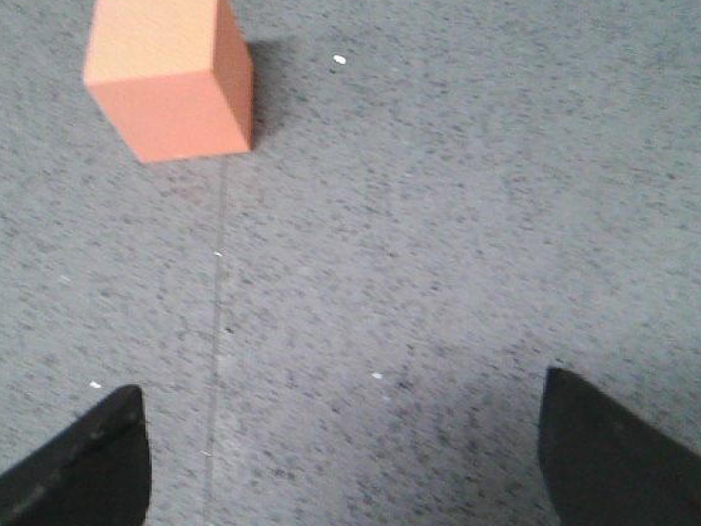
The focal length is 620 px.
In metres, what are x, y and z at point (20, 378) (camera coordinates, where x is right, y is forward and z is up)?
(-0.152, 0.284, -0.053)

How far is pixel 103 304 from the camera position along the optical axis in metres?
0.295

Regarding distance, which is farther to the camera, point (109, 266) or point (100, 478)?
point (109, 266)

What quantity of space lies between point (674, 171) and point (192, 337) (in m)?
0.236

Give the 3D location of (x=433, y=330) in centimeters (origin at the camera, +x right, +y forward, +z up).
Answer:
(3.6, 27.3, -3.0)

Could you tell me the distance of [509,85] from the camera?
0.323 meters

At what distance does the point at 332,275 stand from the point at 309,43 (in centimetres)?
14.6

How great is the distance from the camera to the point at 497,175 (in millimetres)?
302

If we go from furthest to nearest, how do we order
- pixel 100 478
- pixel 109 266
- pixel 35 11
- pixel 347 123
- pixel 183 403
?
1. pixel 35 11
2. pixel 347 123
3. pixel 109 266
4. pixel 183 403
5. pixel 100 478

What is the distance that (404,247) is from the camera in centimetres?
29.1

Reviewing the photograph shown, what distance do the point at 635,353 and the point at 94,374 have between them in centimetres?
23.5

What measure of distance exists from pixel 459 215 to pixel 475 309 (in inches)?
1.88

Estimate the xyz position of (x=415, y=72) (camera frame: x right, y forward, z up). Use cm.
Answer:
(3.5, 33.4, 10.3)

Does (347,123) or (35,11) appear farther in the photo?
(35,11)

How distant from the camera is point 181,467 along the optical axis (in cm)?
26.0

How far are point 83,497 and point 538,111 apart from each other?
0.285m

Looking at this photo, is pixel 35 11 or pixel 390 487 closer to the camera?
pixel 390 487

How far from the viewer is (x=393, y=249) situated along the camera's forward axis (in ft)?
0.954

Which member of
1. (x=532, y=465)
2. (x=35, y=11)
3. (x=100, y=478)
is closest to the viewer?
(x=100, y=478)

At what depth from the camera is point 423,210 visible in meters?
0.298

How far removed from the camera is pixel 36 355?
0.288 metres

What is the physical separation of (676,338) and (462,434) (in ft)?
0.318

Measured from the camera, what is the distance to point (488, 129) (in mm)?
313
